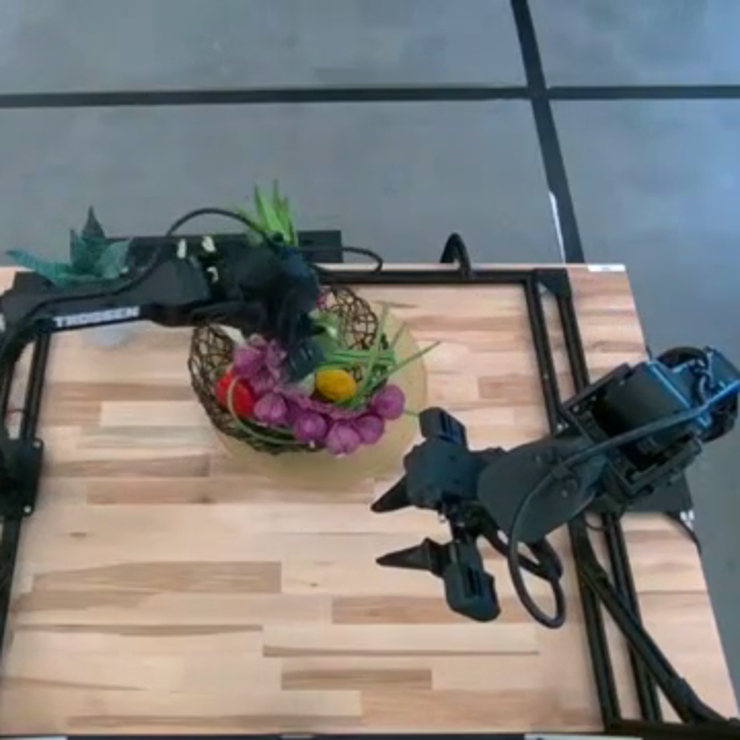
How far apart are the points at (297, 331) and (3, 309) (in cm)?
36.5
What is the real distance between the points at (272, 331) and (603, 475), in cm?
48.9
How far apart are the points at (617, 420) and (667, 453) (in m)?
0.038
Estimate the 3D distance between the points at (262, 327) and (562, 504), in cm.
49.5
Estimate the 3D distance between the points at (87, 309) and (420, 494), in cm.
40.7
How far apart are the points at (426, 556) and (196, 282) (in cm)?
39.2
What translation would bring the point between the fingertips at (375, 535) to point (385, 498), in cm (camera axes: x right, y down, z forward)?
1.0, -3.4, 0.2
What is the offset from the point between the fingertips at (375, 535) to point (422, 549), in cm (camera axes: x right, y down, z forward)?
3.1, -0.3, -6.0
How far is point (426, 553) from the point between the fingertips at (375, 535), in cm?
7.8
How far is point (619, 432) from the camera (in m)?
0.470
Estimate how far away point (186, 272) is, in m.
0.747
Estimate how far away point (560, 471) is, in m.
0.418
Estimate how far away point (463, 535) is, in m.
0.535
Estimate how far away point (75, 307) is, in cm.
69.8
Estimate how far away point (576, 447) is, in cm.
41.3
